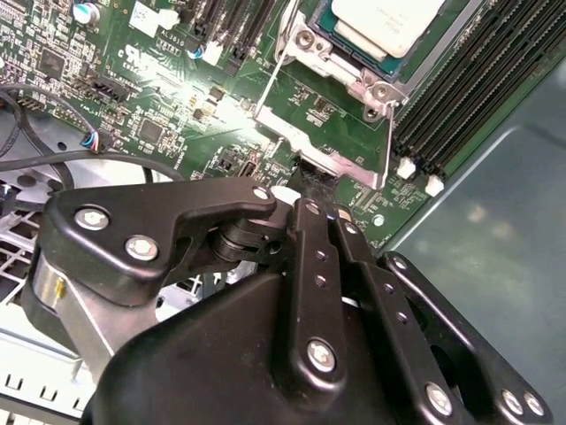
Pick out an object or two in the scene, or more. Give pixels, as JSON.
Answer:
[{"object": "open cpu cover", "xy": [340, 161]}]

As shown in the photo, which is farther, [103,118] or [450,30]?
[103,118]

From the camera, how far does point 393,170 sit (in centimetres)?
20.7

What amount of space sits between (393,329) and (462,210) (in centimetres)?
13.6

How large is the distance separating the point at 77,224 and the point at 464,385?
99mm

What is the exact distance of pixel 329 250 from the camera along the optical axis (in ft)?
0.331

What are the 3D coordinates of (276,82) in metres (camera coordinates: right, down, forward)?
(-0.003, -0.067, 0.183)

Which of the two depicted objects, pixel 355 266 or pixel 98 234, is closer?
pixel 98 234

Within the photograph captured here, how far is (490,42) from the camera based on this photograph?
0.168 metres

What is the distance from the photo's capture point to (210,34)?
0.538 ft

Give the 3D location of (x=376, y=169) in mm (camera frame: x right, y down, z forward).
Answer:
(56, -24, 206)

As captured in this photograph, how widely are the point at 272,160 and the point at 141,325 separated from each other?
0.489ft

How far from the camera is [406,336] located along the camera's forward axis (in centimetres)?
7.8

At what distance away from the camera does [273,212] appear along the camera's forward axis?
12.4 cm

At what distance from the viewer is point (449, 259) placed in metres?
0.182

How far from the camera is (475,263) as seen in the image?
0.167 meters

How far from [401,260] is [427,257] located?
8.3cm
